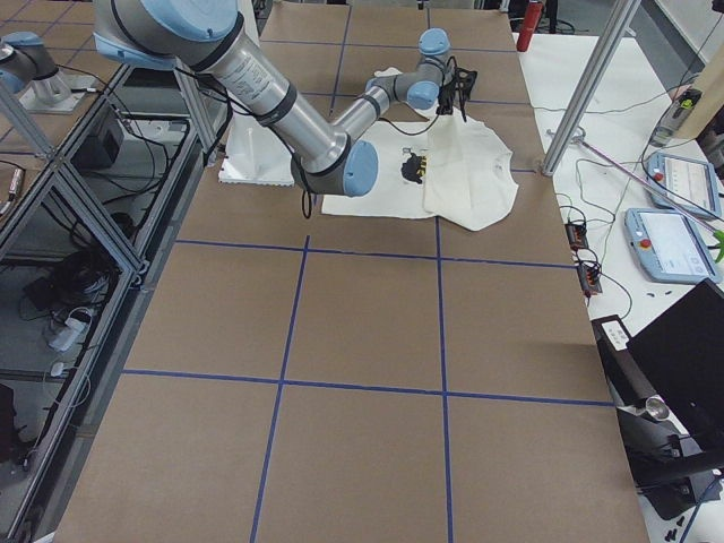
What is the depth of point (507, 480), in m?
0.902
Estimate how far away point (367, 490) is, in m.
0.890
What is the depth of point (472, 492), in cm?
89.1
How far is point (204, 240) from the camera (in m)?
1.274
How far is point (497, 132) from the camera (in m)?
1.585
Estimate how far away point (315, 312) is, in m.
1.140
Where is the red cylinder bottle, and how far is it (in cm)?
(532, 18), 198.5 cm
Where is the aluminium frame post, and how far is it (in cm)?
(619, 20), 101.8 cm
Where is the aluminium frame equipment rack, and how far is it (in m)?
(89, 227), 1.816 m
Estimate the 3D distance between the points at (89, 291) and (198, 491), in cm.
148.8
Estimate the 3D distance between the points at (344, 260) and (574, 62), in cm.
167.0
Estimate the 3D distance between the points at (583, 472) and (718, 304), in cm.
44.1
